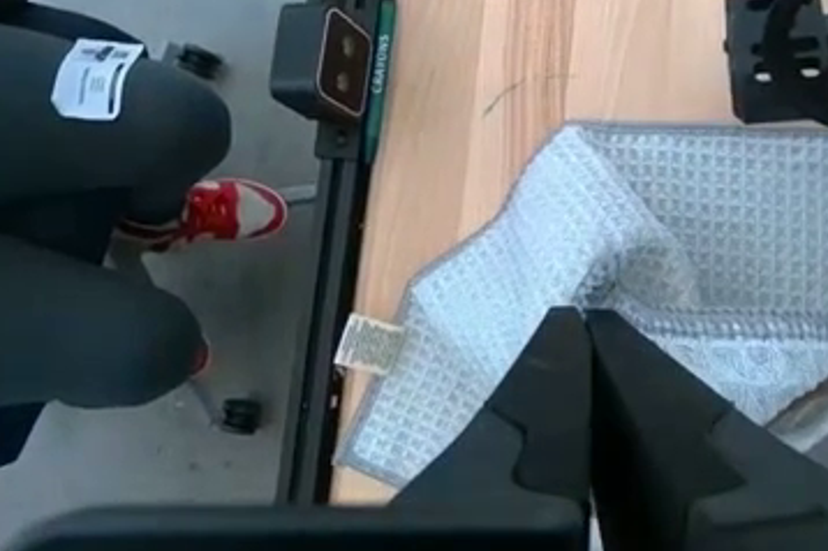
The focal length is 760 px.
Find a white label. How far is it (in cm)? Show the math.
Position in the image: (98, 63)
Edge pixels: (60, 64), (121, 87)
Apparent size = sqrt((121 - 60)^2 + (87 - 64)^2) = 65 px
True size: about 6.4 cm
Depth = focal length * true size / apparent size = 760 * 6.4 / 65 = 74.8 cm
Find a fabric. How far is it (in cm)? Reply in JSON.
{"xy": [755, 237], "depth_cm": 33.2}
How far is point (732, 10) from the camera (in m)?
0.284
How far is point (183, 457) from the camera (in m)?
1.206
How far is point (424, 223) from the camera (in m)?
0.375
